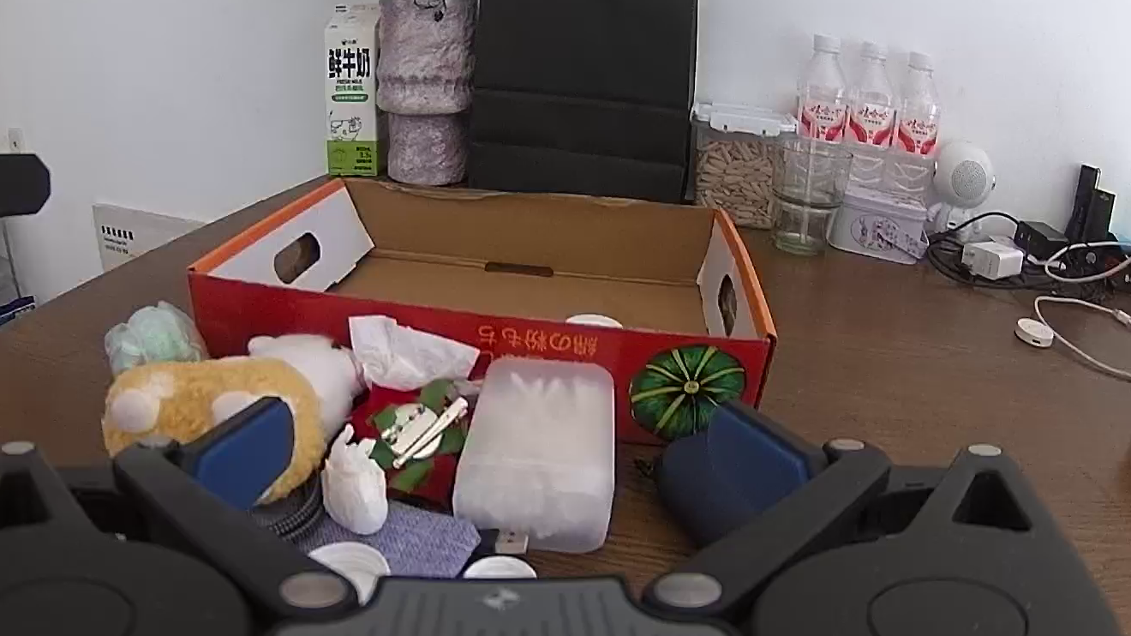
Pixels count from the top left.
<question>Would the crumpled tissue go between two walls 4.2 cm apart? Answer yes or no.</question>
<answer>yes</answer>
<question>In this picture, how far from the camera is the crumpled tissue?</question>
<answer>30.8 cm</answer>
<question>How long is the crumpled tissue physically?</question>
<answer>5.9 cm</answer>
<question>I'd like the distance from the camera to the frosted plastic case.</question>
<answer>25.6 cm</answer>
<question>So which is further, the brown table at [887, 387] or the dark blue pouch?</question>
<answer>the brown table</answer>
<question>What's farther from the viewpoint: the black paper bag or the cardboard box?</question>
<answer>the black paper bag</answer>
